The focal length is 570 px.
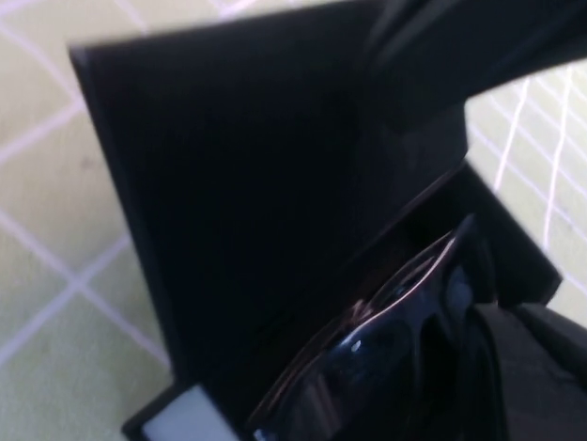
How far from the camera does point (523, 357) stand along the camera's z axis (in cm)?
8.7

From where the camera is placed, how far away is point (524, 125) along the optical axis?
39.1 centimetres

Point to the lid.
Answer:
(239, 182)

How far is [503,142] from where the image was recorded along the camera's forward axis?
14.14 inches

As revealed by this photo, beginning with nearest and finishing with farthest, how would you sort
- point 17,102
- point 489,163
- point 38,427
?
point 38,427 < point 17,102 < point 489,163

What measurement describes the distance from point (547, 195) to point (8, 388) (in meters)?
0.318

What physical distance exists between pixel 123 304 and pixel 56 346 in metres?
0.022

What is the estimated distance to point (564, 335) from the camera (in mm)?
95

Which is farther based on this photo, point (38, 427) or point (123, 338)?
point (123, 338)

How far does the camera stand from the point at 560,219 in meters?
0.345

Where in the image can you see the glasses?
(389,362)

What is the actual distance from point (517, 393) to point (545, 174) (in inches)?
12.79

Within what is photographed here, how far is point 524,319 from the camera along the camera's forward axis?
0.336 feet

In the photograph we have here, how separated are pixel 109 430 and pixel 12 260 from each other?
51 mm

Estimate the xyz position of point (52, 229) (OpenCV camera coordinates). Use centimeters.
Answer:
(-6.8, 0.3, 16.1)

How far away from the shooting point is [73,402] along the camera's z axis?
0.462 ft

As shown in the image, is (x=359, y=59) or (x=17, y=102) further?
(x=17, y=102)

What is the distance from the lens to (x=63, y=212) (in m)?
0.165

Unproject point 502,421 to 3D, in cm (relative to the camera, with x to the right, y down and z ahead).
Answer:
(2.5, 2.4, 6.7)
